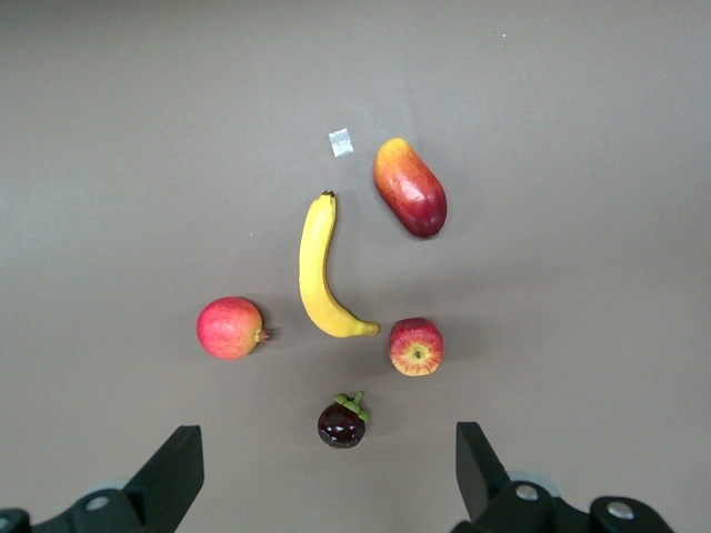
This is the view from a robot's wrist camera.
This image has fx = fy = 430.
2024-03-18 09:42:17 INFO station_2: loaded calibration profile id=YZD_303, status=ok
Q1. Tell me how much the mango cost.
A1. I can't tell the mango's price from the photo.

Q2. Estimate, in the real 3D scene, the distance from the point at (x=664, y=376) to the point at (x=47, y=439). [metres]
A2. About 0.858 metres

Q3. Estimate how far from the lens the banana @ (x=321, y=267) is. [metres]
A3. About 0.524 metres

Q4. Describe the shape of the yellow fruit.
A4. It is long and curved, with narrow ends.

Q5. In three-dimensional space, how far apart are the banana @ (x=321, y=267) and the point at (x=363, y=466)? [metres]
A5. About 0.295 metres

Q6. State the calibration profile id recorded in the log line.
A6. The calibration profile id is YZD_303.

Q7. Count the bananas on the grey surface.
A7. One banana.

